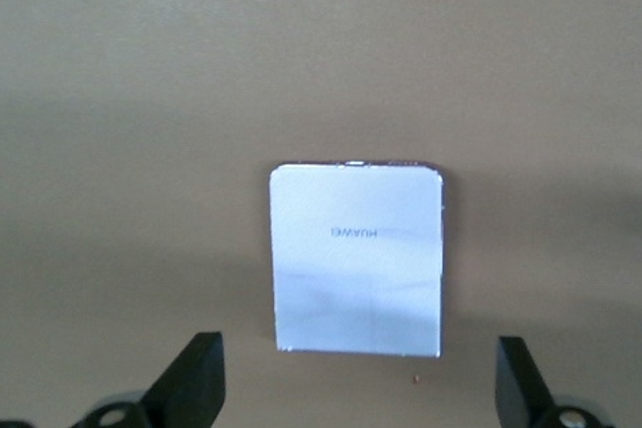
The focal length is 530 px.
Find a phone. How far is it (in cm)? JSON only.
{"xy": [356, 224], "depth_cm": 22.7}
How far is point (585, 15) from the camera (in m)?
0.224
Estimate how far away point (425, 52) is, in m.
0.228
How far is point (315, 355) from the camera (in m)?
0.251
